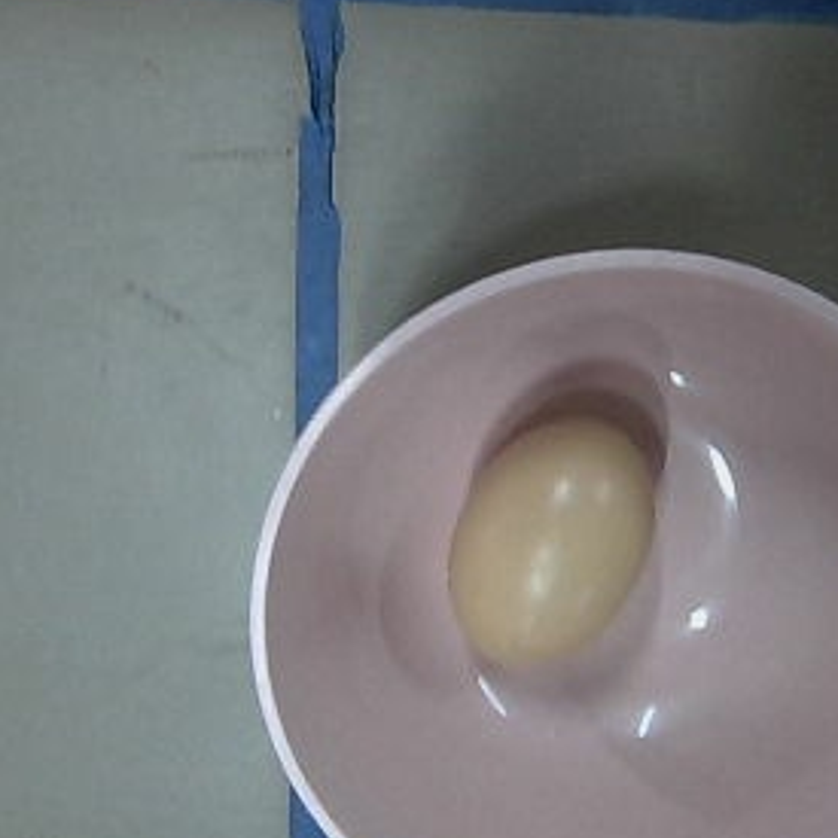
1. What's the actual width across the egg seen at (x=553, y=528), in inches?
1.6 inches
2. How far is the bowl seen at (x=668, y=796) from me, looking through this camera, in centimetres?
33.0 centimetres
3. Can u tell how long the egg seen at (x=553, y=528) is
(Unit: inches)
2.3 inches
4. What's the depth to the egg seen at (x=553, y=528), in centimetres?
31.2 centimetres
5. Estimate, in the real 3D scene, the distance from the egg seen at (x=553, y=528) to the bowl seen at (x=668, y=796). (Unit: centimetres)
7.1 centimetres
